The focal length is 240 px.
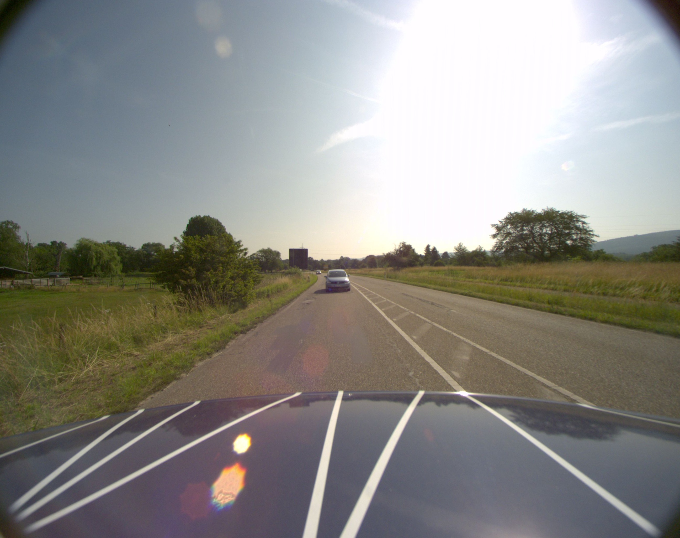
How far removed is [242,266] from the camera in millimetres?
12992

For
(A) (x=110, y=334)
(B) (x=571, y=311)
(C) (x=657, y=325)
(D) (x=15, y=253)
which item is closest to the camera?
(A) (x=110, y=334)

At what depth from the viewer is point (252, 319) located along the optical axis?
27.0 ft

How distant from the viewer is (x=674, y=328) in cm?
607

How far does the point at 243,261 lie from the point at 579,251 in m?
70.7

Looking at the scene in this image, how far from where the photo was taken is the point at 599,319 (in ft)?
21.4

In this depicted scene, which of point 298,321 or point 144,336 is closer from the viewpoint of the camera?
point 144,336

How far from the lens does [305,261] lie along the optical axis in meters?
39.7

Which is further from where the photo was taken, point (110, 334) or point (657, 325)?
point (657, 325)

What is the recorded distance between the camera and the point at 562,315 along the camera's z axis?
722cm

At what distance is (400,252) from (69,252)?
3960 inches

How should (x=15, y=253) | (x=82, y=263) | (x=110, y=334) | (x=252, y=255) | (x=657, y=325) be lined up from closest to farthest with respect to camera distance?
1. (x=110, y=334)
2. (x=657, y=325)
3. (x=252, y=255)
4. (x=15, y=253)
5. (x=82, y=263)

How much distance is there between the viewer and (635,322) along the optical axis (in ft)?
22.5

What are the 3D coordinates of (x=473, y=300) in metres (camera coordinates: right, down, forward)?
(6.06, 1.33, 10.94)

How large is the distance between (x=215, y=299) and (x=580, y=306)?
46.5 ft

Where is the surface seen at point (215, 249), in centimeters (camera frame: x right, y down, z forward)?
(-586, -104, 1111)

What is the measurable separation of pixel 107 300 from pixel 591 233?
88061 millimetres

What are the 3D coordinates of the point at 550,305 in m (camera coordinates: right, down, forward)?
(8.30, 1.35, 9.49)

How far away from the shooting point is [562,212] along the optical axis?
54.3 m

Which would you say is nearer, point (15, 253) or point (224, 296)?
point (224, 296)

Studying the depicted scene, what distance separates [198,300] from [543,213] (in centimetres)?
6990

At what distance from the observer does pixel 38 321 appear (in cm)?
1542

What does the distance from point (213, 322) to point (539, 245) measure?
66.9m
